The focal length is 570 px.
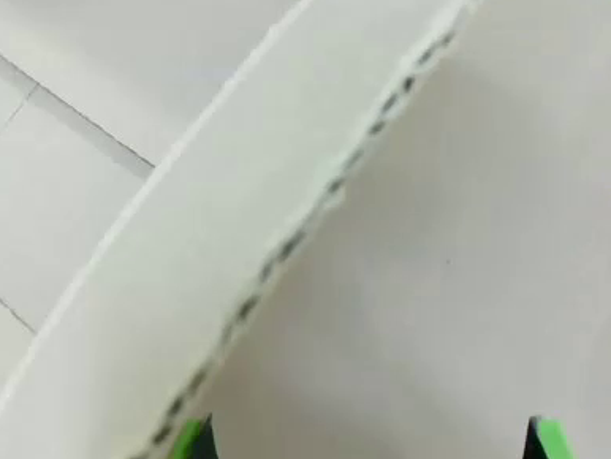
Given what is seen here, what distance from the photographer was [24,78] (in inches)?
10.90

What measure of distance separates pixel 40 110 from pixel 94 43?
0.150ft

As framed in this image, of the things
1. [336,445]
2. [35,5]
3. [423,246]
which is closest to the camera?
[336,445]

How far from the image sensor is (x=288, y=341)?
25.1 centimetres

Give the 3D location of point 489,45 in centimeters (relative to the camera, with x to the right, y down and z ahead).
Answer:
(10.1, -10.5, 29.4)

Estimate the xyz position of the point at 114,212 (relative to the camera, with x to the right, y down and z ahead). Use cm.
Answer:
(-9.2, -0.9, 26.2)

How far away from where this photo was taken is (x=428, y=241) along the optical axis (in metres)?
0.27

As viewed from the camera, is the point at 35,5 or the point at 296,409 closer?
the point at 296,409

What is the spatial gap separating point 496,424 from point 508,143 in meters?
0.14

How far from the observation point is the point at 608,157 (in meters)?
0.28

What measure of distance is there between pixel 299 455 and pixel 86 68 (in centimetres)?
22.2

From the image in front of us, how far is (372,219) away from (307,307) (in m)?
0.05

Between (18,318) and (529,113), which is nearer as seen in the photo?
(18,318)

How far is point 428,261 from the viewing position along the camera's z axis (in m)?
0.26

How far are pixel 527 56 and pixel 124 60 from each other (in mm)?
220

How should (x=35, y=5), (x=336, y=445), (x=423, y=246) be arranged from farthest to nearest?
(x=35, y=5)
(x=423, y=246)
(x=336, y=445)

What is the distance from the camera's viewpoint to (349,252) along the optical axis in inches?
10.32

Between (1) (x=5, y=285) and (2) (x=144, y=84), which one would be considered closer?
(1) (x=5, y=285)

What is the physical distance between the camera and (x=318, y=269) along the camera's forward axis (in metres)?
0.26

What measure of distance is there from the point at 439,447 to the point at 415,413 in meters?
0.02

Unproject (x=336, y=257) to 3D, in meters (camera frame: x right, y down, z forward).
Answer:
(0.014, 0.013, 0.261)

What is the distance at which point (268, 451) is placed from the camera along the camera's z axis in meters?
0.24

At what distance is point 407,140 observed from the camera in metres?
0.28
